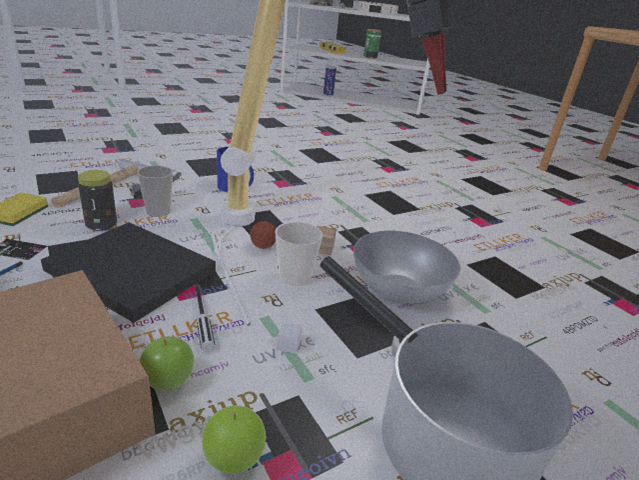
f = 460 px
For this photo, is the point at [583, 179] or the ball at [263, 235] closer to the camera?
the ball at [263, 235]
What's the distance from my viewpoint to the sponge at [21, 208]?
0.952 m
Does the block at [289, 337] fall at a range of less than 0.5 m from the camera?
no
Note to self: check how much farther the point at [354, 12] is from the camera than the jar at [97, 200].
1.110 m
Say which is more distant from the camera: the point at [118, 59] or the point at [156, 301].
the point at [118, 59]
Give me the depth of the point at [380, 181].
1.357 m
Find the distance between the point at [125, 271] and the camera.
0.796 m
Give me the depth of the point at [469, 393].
0.658 m
